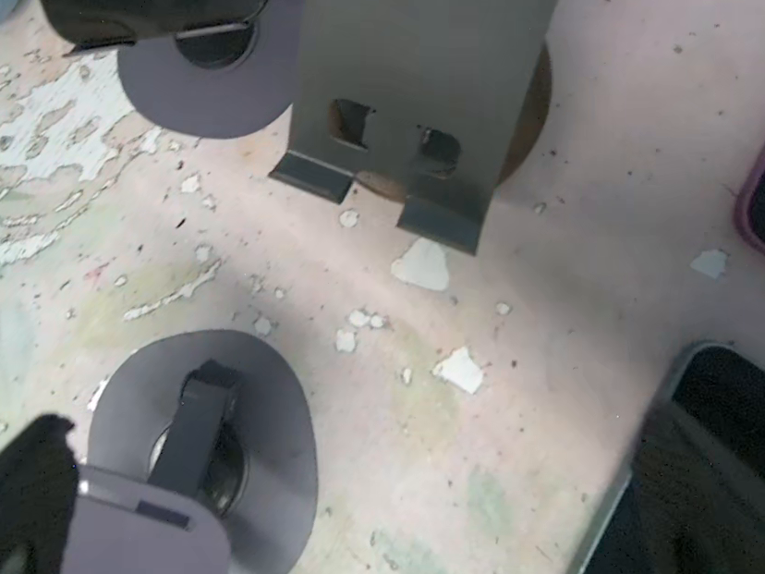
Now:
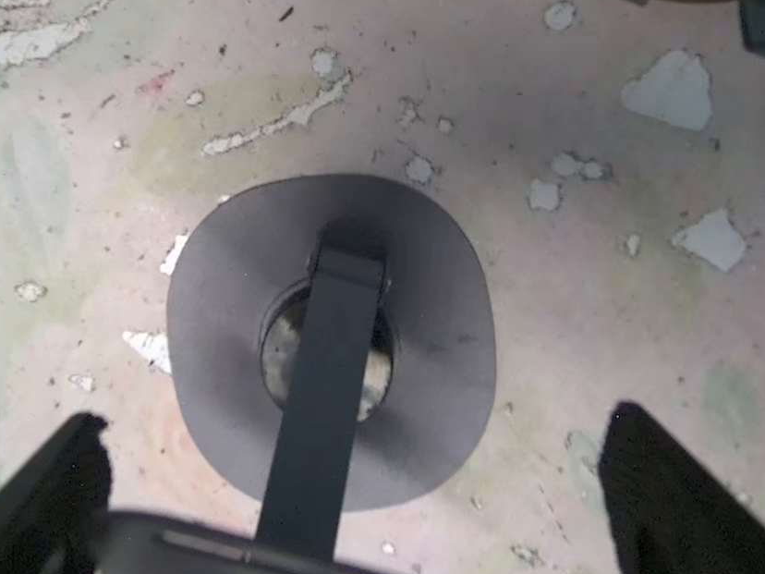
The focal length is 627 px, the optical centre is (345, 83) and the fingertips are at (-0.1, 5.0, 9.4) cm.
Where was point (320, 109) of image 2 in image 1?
[199, 285]
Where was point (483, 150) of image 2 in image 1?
[304, 310]
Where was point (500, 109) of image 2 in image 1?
[314, 281]
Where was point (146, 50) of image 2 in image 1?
[92, 250]
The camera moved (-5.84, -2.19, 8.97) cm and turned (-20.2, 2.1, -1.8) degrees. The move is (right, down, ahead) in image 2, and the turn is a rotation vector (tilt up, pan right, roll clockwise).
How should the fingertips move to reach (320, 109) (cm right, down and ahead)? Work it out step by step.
Same point in image 1: (199, 285)
Lens distortion: small
Corrected for the turn = (199, 285) rotated by (20.2, -2.1, 1.8) degrees = (179, 53)
Shift in x = 179 − 320 = -141 px
Pixels from centre = 179 − 345 = -166 px
Depth = (focal length × move right − pixels from centre × move ahead) ÷ shift = (627 × (-5.84) − (-166) × 8.97) ÷ (-141) = (-3661.68 − (-1489.02)) ÷ (-141) = -2172.66 ÷ (-141) = 15.4 cm
Right of the camera = (x − centre x) × depth ÷ focal length = (320 − 345) × 15.4 ÷ 627 = -0.6 cm
Down from the camera = (y − centre y) × depth ÷ focal length = (109 − 83) × 15.4 ÷ 627 = 0.6 cm
From the fingertips = (right, down, depth) − fingertips = (-0.6, 0.6, 15.4) − (-0.1, 5.0, 9.4) = (-0.5, -4.4, 6.0) cm
If I closed now, would that point be between the fingertips? no
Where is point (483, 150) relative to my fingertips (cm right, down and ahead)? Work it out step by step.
Same point in image 1: (304, 310)
Lens distortion: small
Corrected for the turn = (304, 310) rotated by (20.2, -2.1, 1.8) degrees = (280, 78)
Shift in x = 280 − 483 = -203 px
Pixels from centre = 280 − 345 = -65 px
Depth = (focal length × move right − pixels from centre × move ahead) ÷ shift = (627 × (-5.84) − (-65) × 8.97) ÷ (-203) = (-3661.68 − (-583.05)) ÷ (-203) = -3078.63 ÷ (-203) = 15.2 cm
Right of the camera = (x − centre x) × depth ÷ focal length = (483 − 345) × 15.2 ÷ 627 = 3.3 cm
Down from the camera = (y − centre y) × depth ÷ focal length = (150 − 83) × 15.2 ÷ 627 = 1.6 cm
From the fingertips = (right, down, depth) − fingertips = (3.3, 1.6, 15.2) − (-0.1, 5.0, 9.4) = (3.4, -3.4, 5.8) cm
If I closed now, would that point be between the fingertips? no
